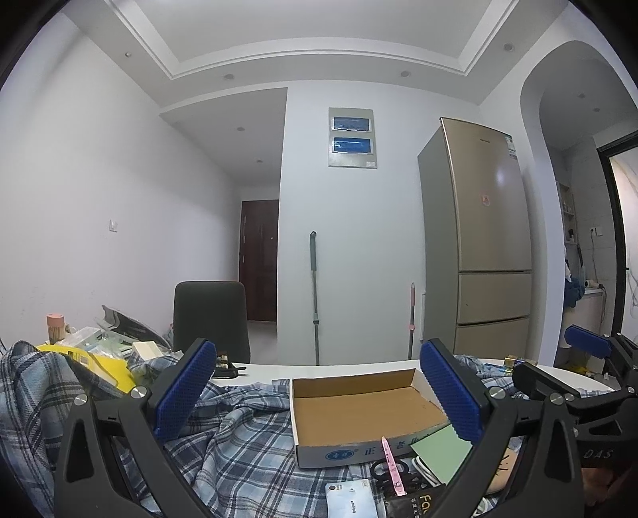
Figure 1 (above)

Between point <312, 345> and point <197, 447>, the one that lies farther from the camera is point <312, 345>.
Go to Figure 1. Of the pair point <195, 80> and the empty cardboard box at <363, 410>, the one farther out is point <195, 80>.
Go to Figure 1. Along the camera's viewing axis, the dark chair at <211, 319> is 105.3 cm out.
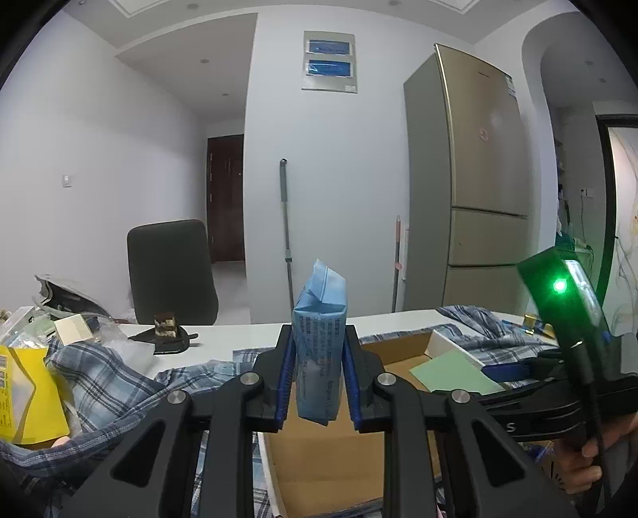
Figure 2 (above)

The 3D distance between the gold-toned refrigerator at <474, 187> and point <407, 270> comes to 68.3 cm.
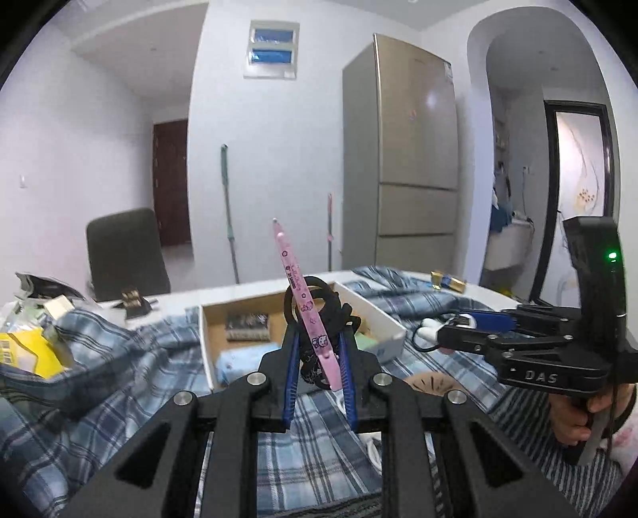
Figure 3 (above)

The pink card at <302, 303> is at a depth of 11.5 cm.
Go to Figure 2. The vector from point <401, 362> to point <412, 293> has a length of 114.6 cm.
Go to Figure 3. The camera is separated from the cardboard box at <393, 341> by 28.4 cm.
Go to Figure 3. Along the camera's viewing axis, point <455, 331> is 16.3 cm out.
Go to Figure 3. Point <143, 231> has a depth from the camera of 85.0 cm.
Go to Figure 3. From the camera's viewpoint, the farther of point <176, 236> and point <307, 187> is point <176, 236>.
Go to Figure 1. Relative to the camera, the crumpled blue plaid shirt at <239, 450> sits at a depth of 23.6 cm.
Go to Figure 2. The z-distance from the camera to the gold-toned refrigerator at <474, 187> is 85.4 cm.
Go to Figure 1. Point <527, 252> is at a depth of 97.0 cm.
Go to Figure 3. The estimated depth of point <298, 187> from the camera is 143.0 cm.
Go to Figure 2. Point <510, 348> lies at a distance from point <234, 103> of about 378.9 cm.
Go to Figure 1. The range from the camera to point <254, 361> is 253.9 cm.
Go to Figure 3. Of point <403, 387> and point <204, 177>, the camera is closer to point <403, 387>.
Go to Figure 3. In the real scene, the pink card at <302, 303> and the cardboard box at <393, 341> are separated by 20.9 cm, point to point.
